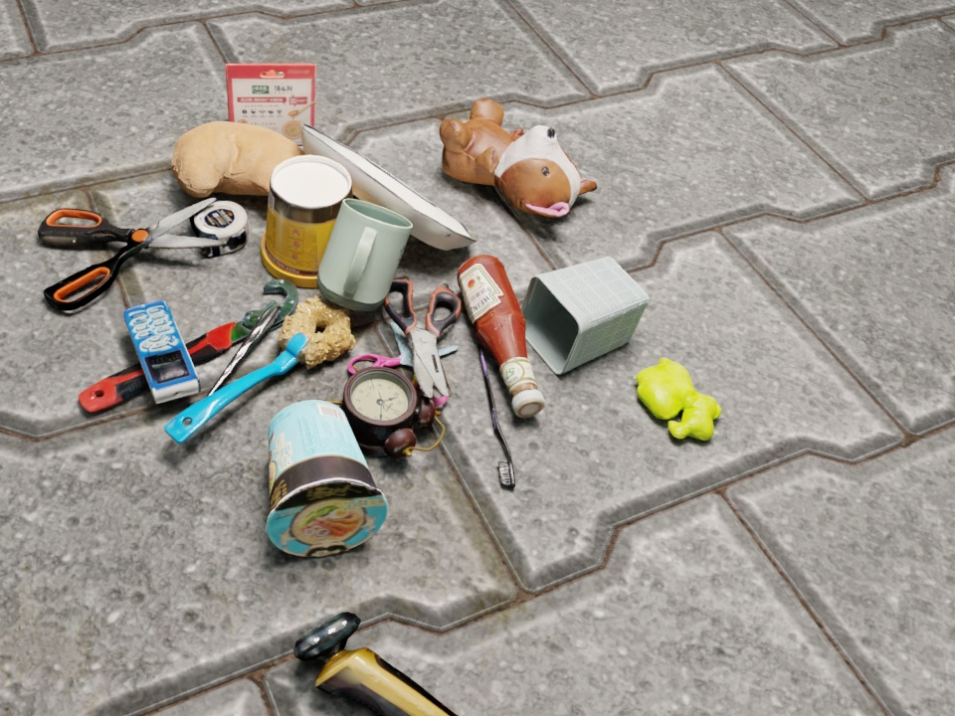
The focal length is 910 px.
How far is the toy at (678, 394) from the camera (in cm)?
99.9
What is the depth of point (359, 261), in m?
0.958
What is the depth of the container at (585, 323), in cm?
103.2
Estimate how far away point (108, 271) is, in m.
1.044
